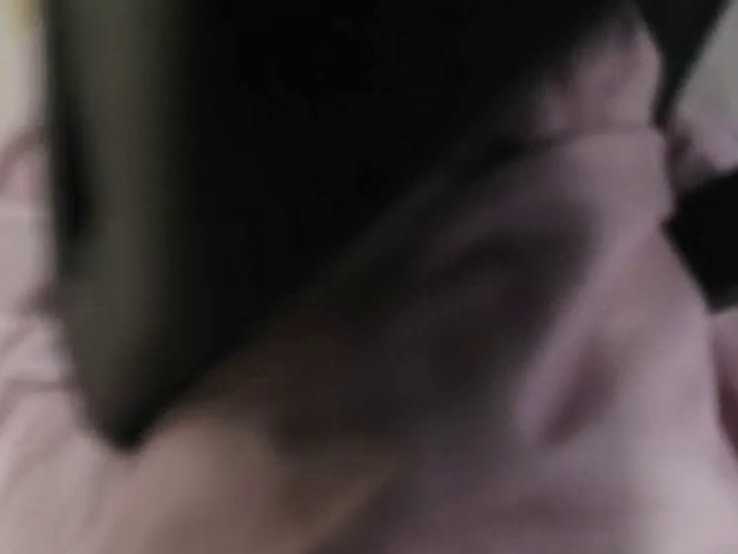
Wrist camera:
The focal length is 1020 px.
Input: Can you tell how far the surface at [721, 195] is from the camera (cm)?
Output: Around 9.3 cm.
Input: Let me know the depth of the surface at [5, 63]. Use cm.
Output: About 10.2 cm from the camera.
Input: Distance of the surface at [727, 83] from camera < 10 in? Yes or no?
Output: yes
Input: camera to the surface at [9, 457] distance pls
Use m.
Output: About 0.093 m from the camera.
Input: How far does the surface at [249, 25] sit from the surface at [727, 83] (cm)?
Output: About 14.3 cm, straight-line.
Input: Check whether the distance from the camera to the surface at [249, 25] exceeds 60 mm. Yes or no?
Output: no
